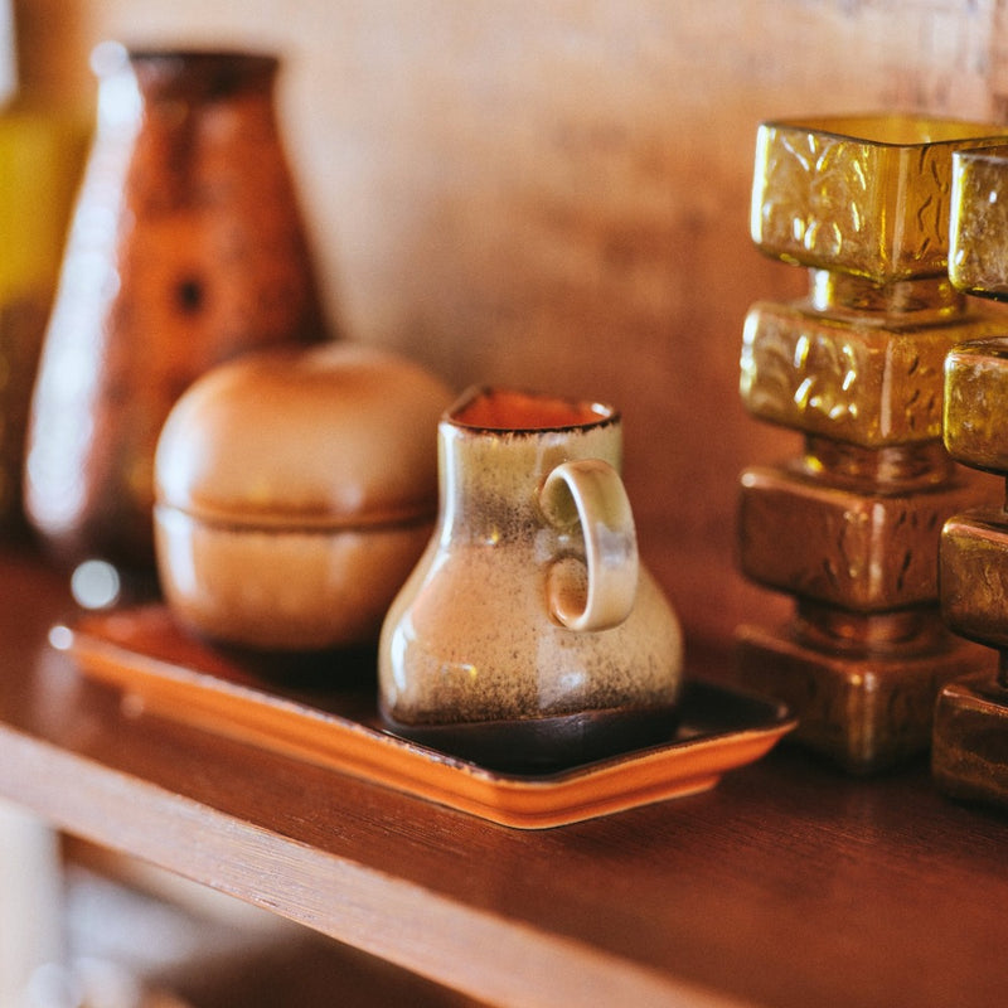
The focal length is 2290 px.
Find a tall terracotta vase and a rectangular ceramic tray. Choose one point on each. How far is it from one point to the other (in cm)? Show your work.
Tall terracotta vase: at (161, 282), depth: about 76.6 cm
Rectangular ceramic tray: at (393, 757), depth: about 60.4 cm
Offset across the image: about 16.5 cm
Depth offset = 76.6 - 60.4 = 16.2 cm
Total distance = sqrt(offset across the image^2 + depth offset^2) = sqrt(16.5^2 + 16.2^2) = 23.1 cm
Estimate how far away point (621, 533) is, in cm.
56.9
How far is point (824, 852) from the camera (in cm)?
57.4
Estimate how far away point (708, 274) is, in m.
0.72
